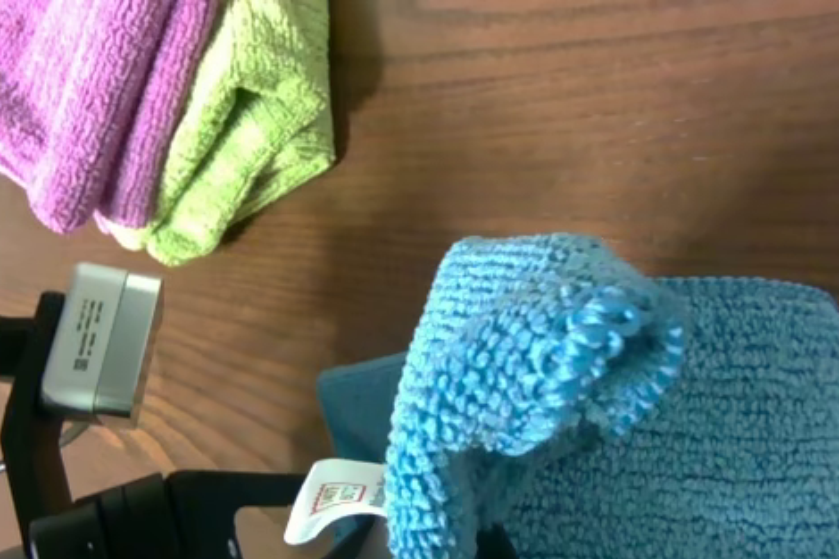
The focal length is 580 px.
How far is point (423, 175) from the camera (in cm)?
23.4
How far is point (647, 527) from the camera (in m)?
0.111
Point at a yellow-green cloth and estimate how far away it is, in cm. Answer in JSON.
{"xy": [254, 140], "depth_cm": 25.6}
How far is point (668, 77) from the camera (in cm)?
18.0
